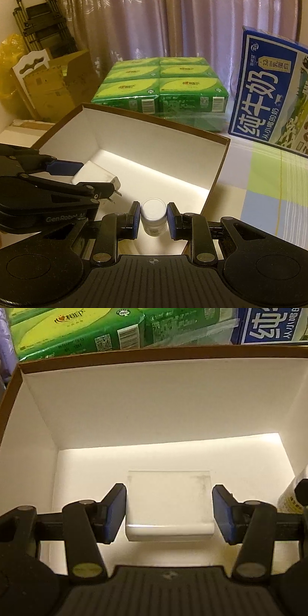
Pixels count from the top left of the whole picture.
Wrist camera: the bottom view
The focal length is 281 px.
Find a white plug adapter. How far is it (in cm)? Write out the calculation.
Pixel: (168, 505)
Edge pixels: (169, 542), (170, 471)
Size in pixels = √((170 − 169)² + (542 − 471)²) = 71 px
Real size ≈ 4.1 cm
Distance = focal length × real size ÷ size in pixels = 281 × 4.1 ÷ 71 = 16.2 cm
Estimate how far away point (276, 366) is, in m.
0.219
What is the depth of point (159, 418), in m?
0.255
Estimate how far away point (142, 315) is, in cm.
27.1
